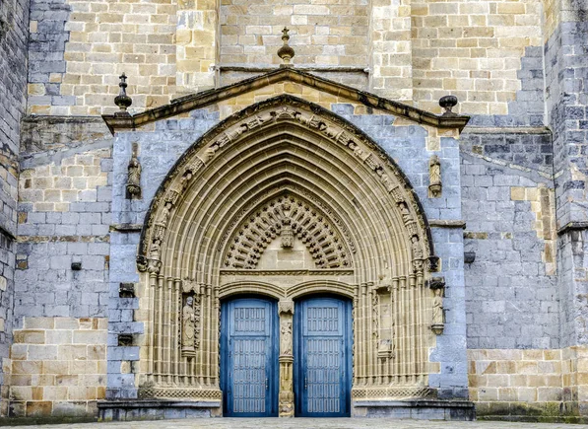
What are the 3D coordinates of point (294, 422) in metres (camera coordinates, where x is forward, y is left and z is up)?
(11.59, -0.01, -2.67)

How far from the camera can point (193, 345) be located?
43.5 ft

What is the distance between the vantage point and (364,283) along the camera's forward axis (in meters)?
13.8

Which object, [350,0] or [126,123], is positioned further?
[350,0]

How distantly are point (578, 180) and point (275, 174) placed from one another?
185 inches

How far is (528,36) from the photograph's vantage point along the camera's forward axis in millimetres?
15412

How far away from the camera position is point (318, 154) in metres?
13.8

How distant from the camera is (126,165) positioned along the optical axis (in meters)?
13.3

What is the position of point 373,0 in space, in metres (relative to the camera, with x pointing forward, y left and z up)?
(15.13, -1.34, 3.59)

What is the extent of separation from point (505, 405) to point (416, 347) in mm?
2077

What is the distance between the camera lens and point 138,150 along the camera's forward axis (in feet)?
43.7

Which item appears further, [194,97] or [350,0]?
[350,0]

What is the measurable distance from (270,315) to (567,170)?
5.16 metres

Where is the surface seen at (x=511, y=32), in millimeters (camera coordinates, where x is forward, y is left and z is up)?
(15420, -3725, 3118)

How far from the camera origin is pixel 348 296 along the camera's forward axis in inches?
551

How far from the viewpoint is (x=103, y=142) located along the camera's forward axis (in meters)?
14.5

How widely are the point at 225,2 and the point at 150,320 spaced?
604 centimetres

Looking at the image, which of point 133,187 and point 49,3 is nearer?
point 133,187

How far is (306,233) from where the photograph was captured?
14.3 meters

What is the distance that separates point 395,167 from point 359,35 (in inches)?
135

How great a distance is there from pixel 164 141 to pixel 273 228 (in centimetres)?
226
